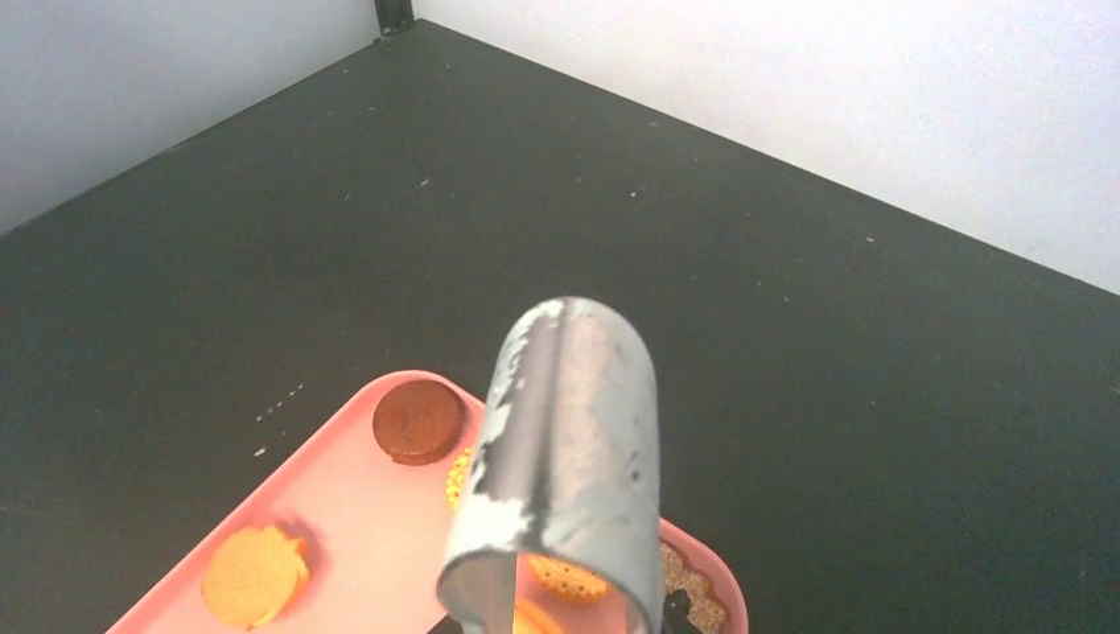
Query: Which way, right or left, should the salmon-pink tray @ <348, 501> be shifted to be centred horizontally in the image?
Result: right
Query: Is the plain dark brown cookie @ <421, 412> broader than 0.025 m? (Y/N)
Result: Y.
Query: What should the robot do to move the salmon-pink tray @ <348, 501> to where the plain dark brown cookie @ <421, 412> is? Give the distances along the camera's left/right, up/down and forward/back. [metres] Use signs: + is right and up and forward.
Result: (0.033, 0.041, 0.013)
